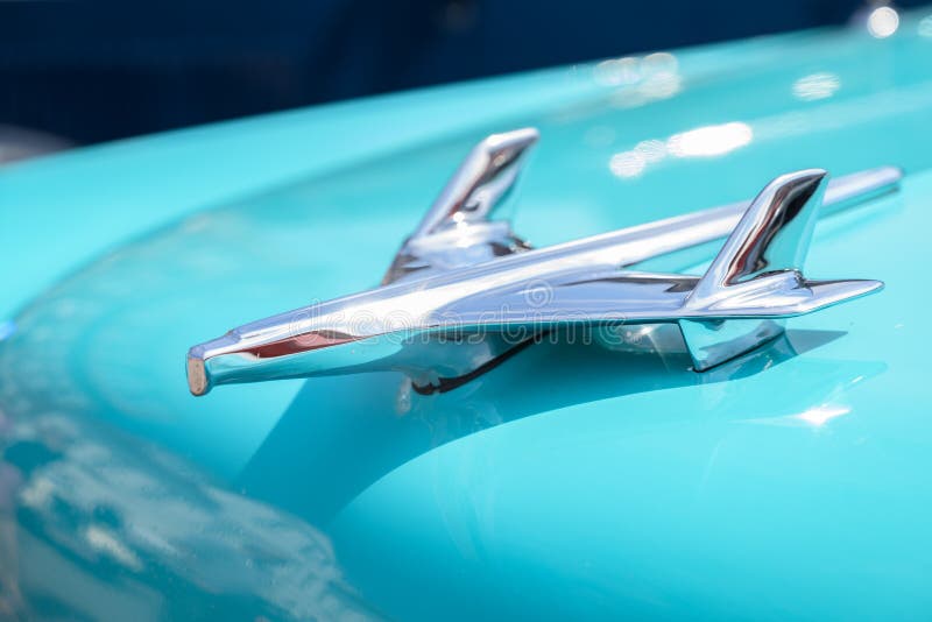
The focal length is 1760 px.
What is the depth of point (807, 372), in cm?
79.5
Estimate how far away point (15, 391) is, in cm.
95.9
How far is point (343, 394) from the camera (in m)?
0.851
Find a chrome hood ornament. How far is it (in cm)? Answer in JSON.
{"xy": [549, 285], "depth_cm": 82.2}
